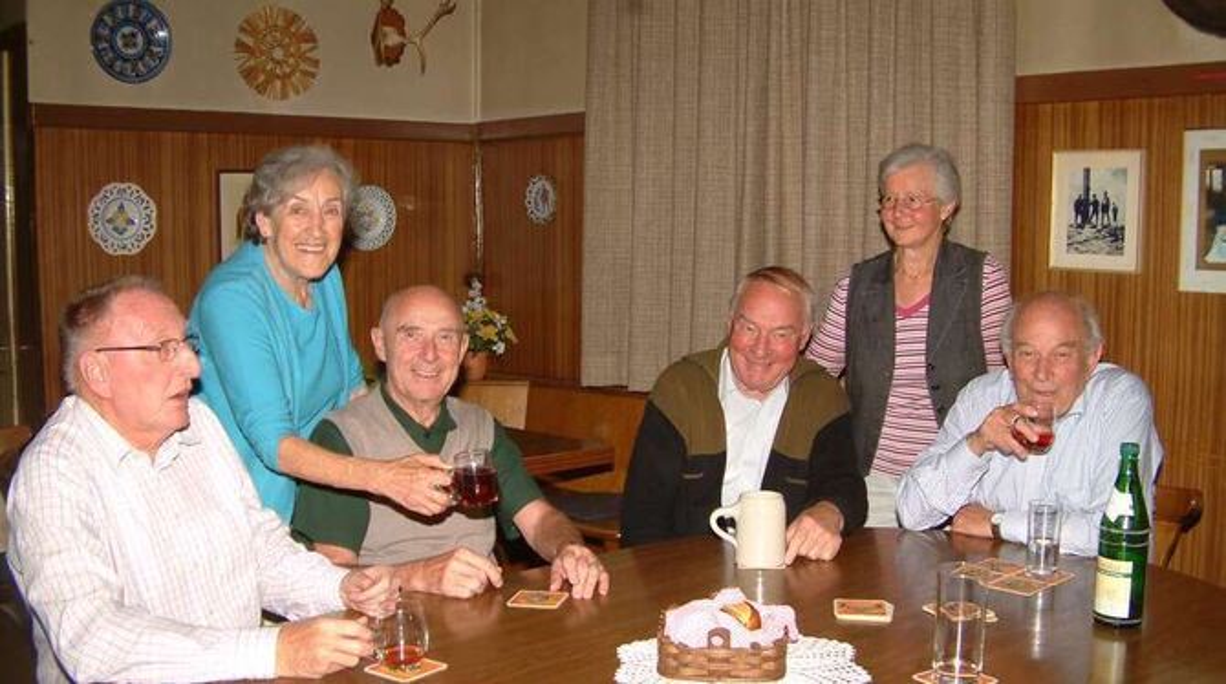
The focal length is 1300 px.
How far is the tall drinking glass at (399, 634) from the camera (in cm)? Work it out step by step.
Endpoints: (403, 598), (403, 670)
True span ~ 12.3 cm
Apparent span = 670 - 598 = 72 px
Depth = focal length * true span / apparent span = 1300 * 12.3 / 72 = 222.1 cm
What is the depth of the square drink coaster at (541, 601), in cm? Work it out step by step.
Endpoints: (508, 598), (566, 601)
True span ~ 11.6 cm
Apparent span = sqrt((566 - 508)**2 + (601 - 598)**2) = 58 px
Depth = focal length * true span / apparent span = 1300 * 11.6 / 58 = 260.0 cm
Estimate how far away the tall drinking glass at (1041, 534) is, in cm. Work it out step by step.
Endpoints: (1045, 502), (1042, 576)
True span ~ 16.2 cm
Apparent span = sqrt((1045 - 1042)**2 + (576 - 502)**2) = 74 px
Depth = focal length * true span / apparent span = 1300 * 16.2 / 74 = 284.6 cm
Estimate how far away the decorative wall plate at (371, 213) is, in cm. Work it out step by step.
Endpoints: (372, 184), (372, 251)
True span ~ 35.9 cm
Apparent span = 251 - 184 = 67 px
Depth = focal length * true span / apparent span = 1300 * 35.9 / 67 = 696.6 cm
